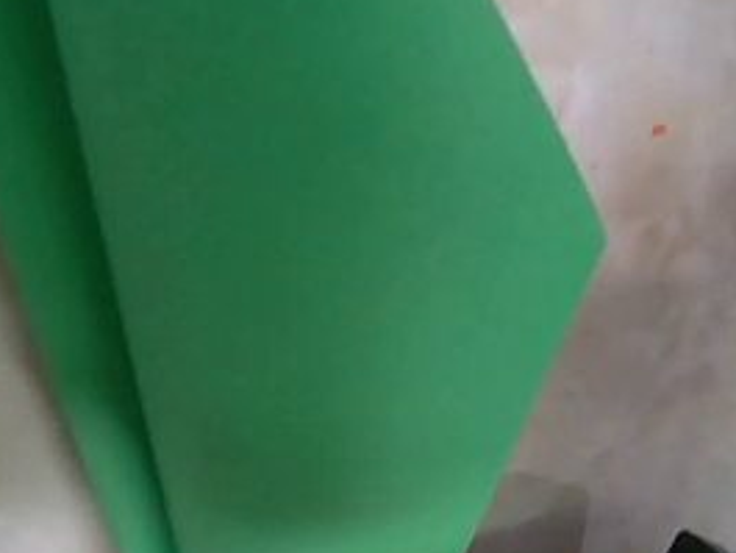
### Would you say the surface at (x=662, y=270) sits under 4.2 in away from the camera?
no

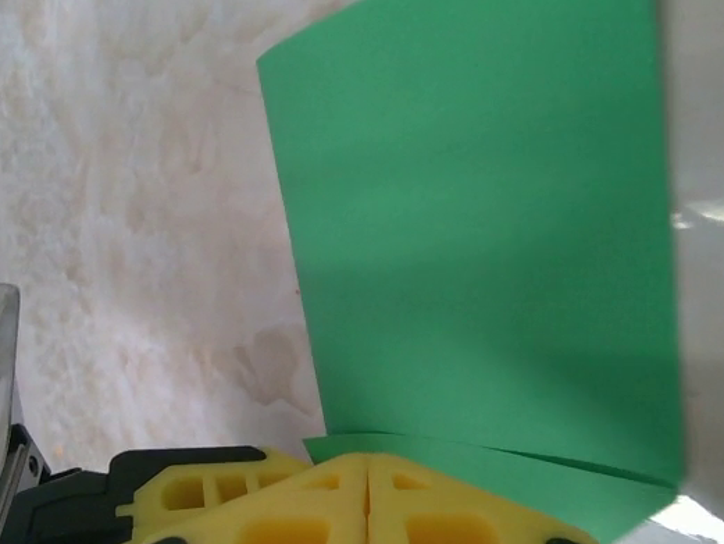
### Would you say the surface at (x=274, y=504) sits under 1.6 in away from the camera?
no

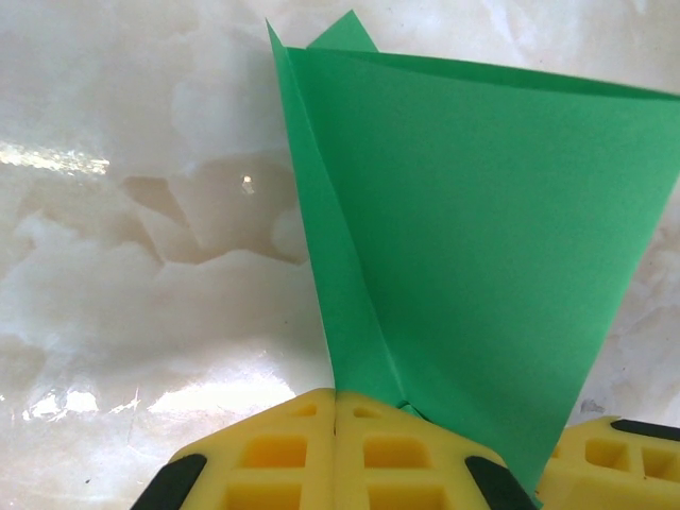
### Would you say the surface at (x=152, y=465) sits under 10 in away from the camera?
yes

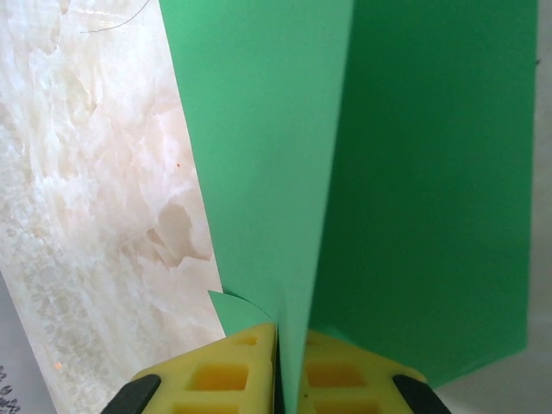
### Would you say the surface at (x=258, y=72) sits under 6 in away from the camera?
yes

